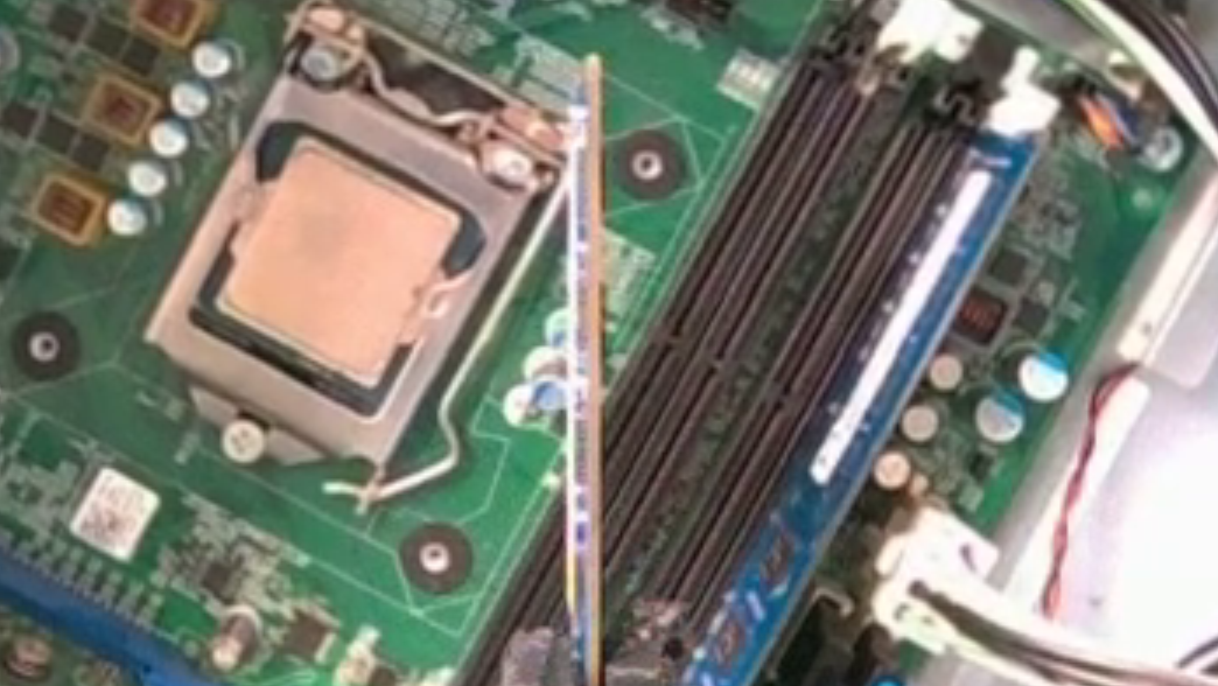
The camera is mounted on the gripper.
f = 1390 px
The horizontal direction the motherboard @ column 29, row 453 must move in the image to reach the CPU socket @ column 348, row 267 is right.
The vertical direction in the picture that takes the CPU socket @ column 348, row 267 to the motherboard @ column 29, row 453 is down.
